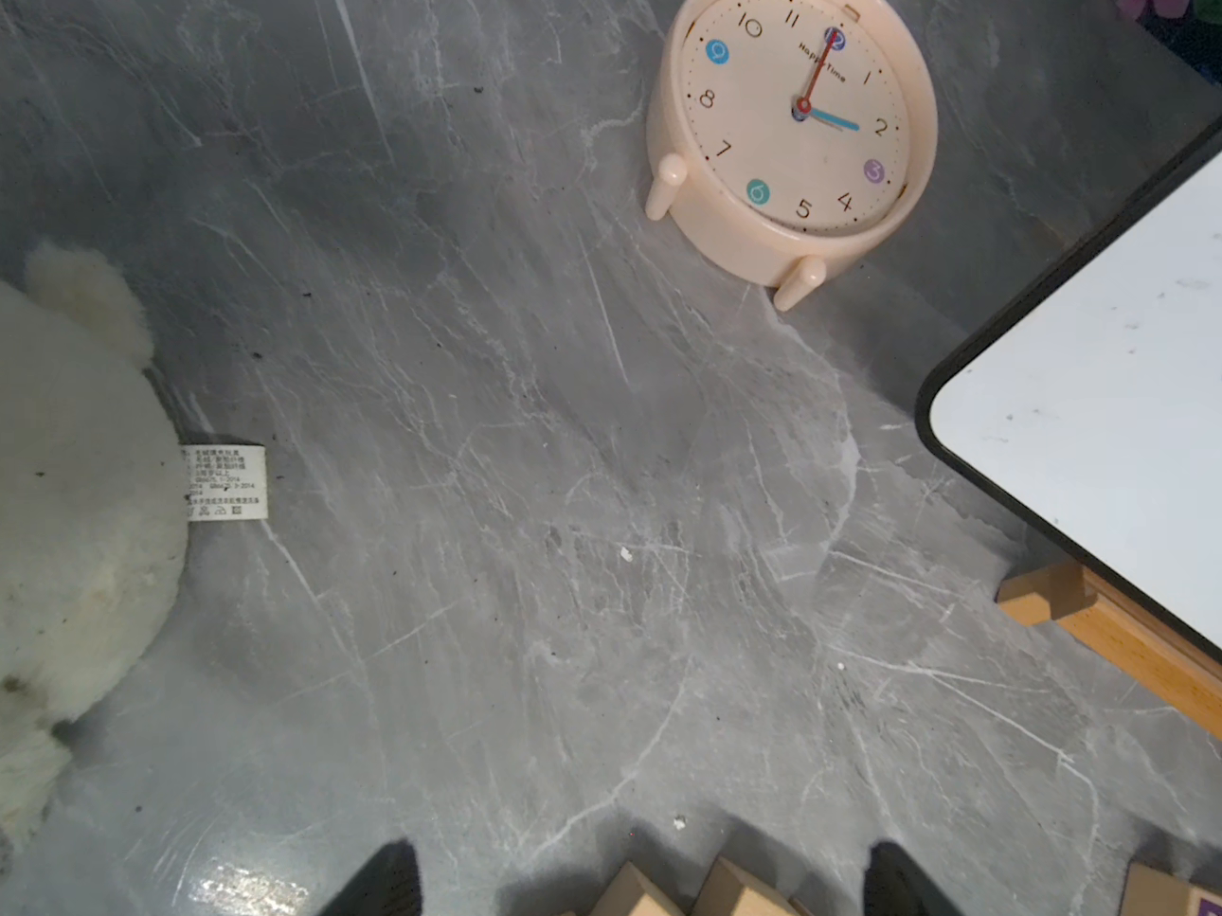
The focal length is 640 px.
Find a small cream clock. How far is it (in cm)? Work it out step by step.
Position in the image: (792, 102)
Edge pixels: (668, 36), (911, 209)
Apparent size = √((911 − 668)² + (209 − 36)²) = 298 px
Real size ≈ 12.0 cm
Depth = focal length × real size / apparent size = 640 × 12.0 / 298 = 25.8 cm
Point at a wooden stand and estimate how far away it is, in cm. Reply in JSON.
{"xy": [1064, 596], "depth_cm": 26.0}
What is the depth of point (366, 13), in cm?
26.2
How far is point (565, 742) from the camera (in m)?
0.25
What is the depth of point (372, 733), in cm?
23.3
